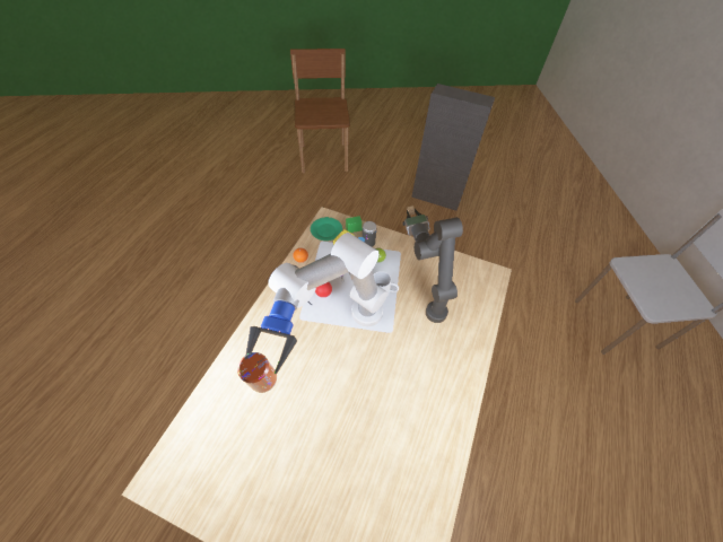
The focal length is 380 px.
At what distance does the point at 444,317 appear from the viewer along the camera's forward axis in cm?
150.8

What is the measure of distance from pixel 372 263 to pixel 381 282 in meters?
0.509

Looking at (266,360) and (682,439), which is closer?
(266,360)

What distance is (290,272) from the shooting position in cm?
113.0

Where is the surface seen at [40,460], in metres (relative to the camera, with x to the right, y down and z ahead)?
(-1.646, 0.969, 1.935)

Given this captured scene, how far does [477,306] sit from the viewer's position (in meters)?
1.583

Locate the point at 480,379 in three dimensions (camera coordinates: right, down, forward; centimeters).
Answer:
(44.0, 40.3, 139.5)

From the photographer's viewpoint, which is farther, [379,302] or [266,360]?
[379,302]

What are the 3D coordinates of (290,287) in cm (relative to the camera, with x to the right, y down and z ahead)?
(-20.7, 4.8, 110.8)

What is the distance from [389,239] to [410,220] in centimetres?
31.3

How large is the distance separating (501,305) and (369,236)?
2.073 feet

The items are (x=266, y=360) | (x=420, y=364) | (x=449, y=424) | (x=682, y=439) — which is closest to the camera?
(x=266, y=360)

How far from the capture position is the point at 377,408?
1321 millimetres

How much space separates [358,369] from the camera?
140.2 cm

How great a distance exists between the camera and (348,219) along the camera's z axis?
69.61 inches

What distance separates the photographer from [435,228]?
1.289m

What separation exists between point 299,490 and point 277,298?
603 millimetres

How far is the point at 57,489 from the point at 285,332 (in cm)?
175.8

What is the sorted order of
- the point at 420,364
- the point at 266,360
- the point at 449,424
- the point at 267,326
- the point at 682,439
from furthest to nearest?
the point at 682,439, the point at 420,364, the point at 449,424, the point at 267,326, the point at 266,360

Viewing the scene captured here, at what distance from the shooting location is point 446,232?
124.4 cm

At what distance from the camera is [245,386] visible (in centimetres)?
135.0

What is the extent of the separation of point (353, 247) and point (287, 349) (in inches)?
13.31
